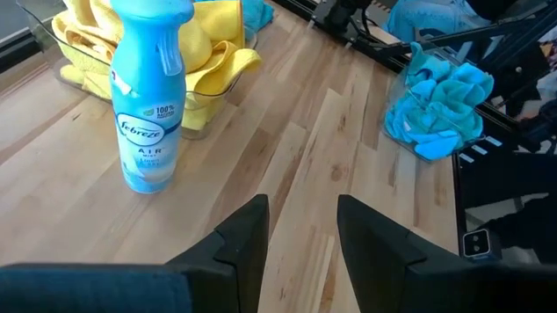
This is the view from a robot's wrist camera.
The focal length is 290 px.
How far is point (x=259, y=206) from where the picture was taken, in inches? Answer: 3.6 in.
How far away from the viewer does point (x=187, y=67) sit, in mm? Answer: The depth is 361 mm.
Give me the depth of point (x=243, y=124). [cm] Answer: About 46.4 cm from the camera.
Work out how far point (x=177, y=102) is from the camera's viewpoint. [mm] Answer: Roughly 236 mm from the viewpoint.
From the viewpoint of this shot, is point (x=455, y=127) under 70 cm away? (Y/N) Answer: Y
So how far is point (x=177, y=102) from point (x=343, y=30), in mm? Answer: About 602 mm, straight-line.
